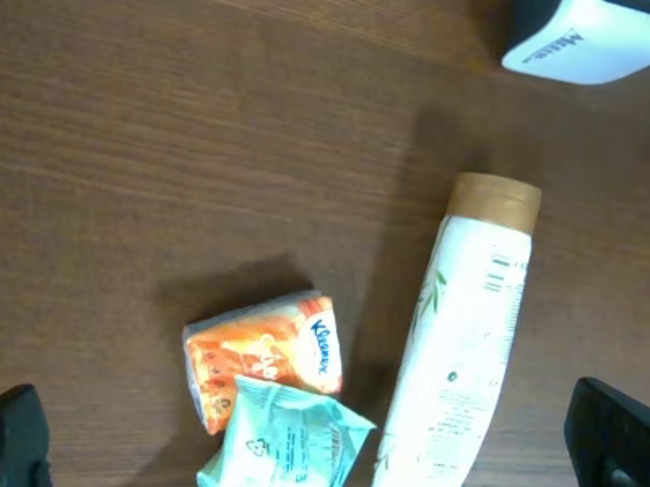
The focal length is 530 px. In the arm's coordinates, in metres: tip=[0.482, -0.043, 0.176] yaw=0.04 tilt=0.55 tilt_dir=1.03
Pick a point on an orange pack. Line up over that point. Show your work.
Orange pack: pixel (270, 340)
Where the gripper would land: (189, 289)
Gap right in the image ≈ 0.036 m
Gap up in the image ≈ -0.022 m
Image right, in the arm's axes = (cos(yaw), sin(yaw)) = (cos(0.04), sin(0.04)) = (0.999, 0.040)
Image up, in the arm's axes = (-sin(yaw), cos(yaw)) = (-0.040, 0.999)
Move = gap right × image right + gap up × image up = 0.036 × (0.999, 0.040) + (-0.022) × (-0.040, 0.999) = (0.037, -0.021) m
Goal = tip + move = (0.482, -0.043) + (0.037, -0.021) = (0.519, -0.064) m
Length of the move = √(0.037² + (-0.021)²) = 0.043 m
Already lined up (within 0.02 m)? 0.043 ≥ 0.02, so no
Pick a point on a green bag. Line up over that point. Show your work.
Green bag: pixel (278, 469)
Where the gripper would land: (189, 289)
Gap right in the image ≈ 0.038 m
Gap up in the image ≈ -0.082 m
Image right, in the arm's axes = (cos(yaw), sin(yaw)) = (cos(0.04), sin(0.04)) = (0.999, 0.040)
Image up, in the arm's axes = (-sin(yaw), cos(yaw)) = (-0.040, 0.999)
Move = gap right × image right + gap up × image up = 0.038 × (0.999, 0.040) + (-0.082) × (-0.040, 0.999) = (0.041, -0.080) m
Goal = tip + move = (0.482, -0.043) + (0.041, -0.080) = (0.523, -0.123) m
Length of the move = √(0.041² + (-0.080)²) = 0.090 m
Already lined up (within 0.02 m)? 0.090 ≥ 0.02, so no
